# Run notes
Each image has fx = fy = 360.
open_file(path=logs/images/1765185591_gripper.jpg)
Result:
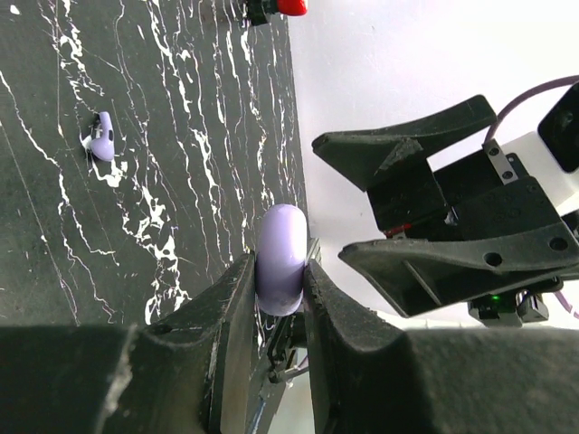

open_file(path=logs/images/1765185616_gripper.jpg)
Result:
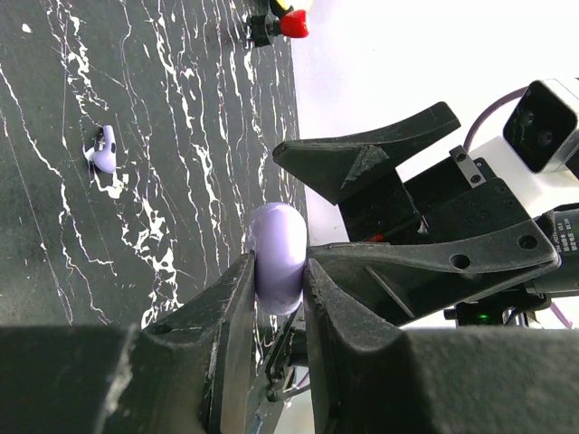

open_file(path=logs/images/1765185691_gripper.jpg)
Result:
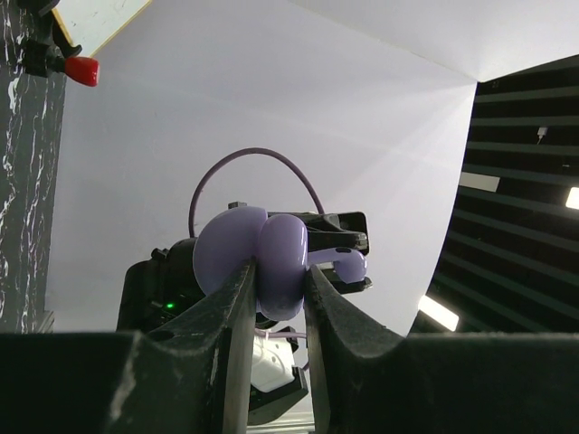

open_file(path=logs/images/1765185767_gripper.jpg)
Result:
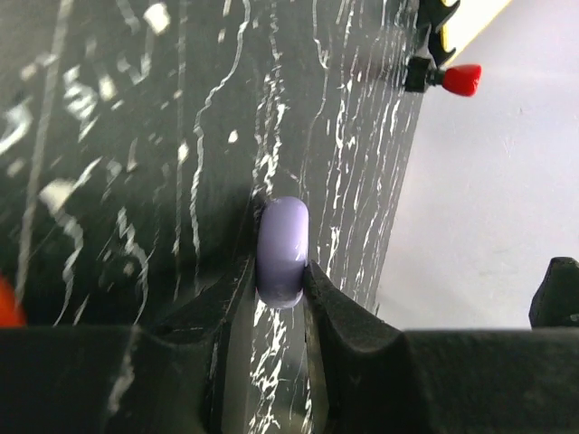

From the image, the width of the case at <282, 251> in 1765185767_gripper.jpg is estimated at 1.9 cm.
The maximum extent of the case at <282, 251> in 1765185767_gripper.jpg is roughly 4.5 cm.
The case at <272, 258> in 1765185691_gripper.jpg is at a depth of 13.1 cm.
